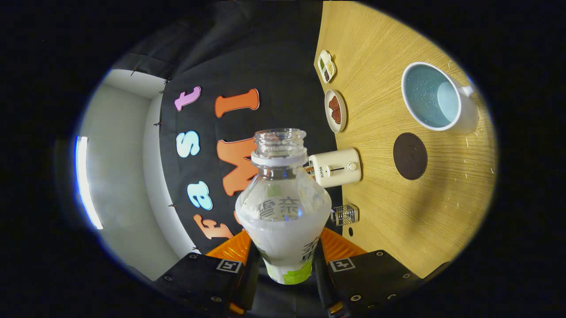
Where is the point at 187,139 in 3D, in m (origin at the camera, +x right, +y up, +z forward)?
(-0.657, 0.192, 0.785)

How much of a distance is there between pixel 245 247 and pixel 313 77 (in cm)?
88.1

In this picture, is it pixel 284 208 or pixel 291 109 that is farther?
pixel 291 109

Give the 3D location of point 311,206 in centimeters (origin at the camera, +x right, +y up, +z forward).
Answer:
(1.4, -2.7, 7.9)

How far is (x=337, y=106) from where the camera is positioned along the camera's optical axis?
0.481 m

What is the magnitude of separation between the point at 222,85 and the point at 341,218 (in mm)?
1055

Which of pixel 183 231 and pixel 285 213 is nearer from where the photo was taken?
pixel 285 213

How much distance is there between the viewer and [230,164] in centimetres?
77.2

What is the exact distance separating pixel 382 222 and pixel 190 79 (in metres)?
1.465

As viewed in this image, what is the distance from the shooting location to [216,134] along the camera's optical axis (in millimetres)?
758

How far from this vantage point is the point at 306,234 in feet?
0.248

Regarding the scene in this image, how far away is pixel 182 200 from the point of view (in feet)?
2.788

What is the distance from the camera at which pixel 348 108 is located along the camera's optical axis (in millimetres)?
420

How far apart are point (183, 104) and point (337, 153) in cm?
107.8

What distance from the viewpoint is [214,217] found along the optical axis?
2.723ft

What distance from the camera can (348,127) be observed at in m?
0.464

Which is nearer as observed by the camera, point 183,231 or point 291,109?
point 291,109

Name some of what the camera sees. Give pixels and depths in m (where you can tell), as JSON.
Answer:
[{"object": "desk", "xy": [442, 211]}, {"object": "cup", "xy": [435, 97]}, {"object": "uncapped bottle", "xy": [283, 207], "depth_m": 0.076}, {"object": "dark coaster", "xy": [410, 156], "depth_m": 0.209}]
